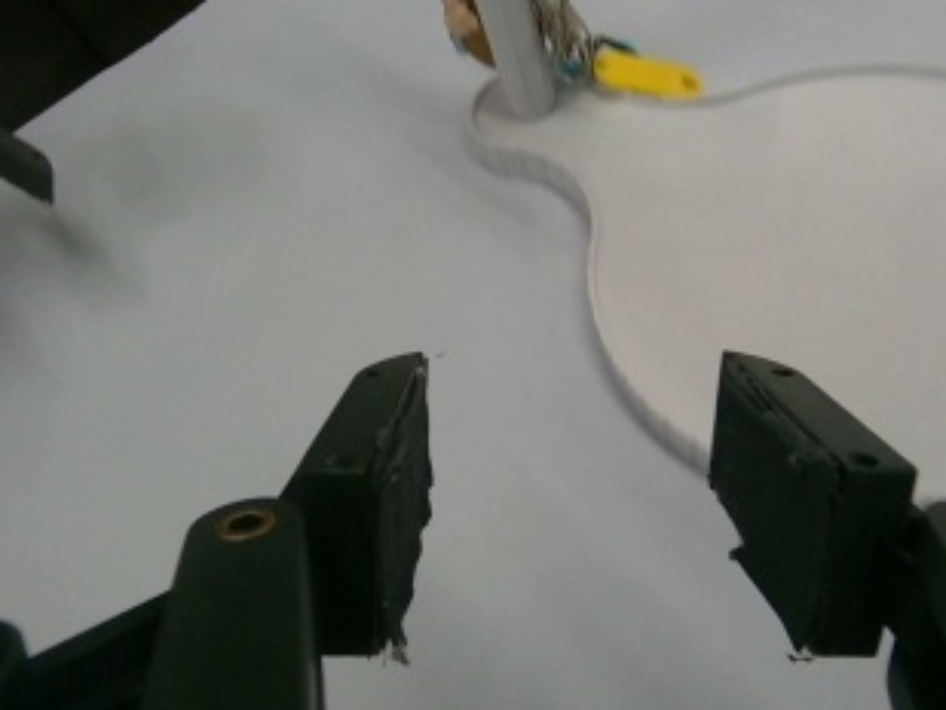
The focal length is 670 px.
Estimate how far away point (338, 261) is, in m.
0.29
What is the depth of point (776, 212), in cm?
22.6
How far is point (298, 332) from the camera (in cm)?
27.3
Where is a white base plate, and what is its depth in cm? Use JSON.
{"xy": [910, 289], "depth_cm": 19.9}
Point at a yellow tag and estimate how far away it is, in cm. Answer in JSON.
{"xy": [647, 74], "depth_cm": 27.1}
